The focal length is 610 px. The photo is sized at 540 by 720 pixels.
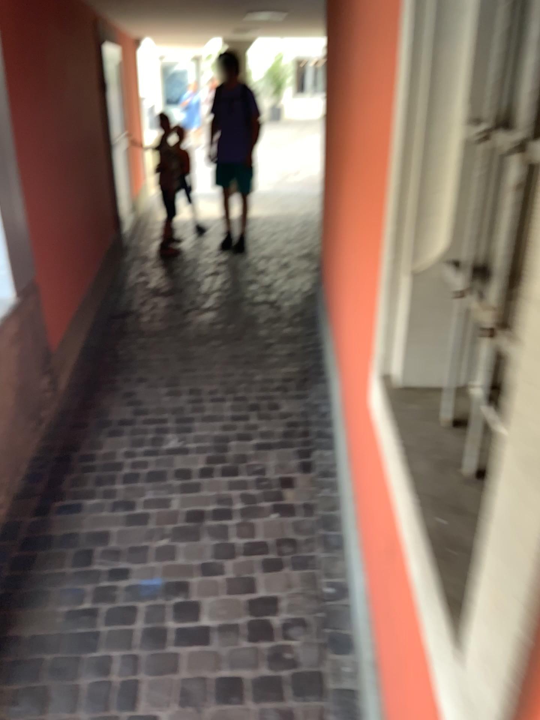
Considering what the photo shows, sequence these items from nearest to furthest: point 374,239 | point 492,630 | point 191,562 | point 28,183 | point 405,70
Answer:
point 492,630 → point 405,70 → point 374,239 → point 191,562 → point 28,183

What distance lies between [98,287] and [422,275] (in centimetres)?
376

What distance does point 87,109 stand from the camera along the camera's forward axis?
460 cm

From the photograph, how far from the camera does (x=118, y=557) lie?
2.08 m

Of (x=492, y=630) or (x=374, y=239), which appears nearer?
(x=492, y=630)

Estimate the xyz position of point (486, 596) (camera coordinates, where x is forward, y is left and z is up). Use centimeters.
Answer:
(61, -22, -25)

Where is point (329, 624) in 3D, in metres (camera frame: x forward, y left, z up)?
(1.81, -0.18, -0.81)

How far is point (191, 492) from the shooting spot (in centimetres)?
242

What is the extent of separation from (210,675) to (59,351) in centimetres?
206

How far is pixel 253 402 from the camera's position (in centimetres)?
310

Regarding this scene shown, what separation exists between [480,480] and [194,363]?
265cm

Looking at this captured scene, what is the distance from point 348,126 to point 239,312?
1922mm

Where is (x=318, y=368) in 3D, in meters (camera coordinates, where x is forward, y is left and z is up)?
(3.47, -0.28, -0.09)

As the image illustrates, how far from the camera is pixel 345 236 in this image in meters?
2.70

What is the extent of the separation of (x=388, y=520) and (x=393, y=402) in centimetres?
27

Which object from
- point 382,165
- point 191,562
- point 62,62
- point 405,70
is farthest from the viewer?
point 62,62

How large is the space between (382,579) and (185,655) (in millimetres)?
688

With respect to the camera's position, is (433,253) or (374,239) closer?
(433,253)

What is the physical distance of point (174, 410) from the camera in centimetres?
302

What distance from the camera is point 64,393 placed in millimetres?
3139

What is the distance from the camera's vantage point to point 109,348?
3.71m

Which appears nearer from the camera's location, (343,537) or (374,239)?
(374,239)

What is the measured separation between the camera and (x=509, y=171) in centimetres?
113
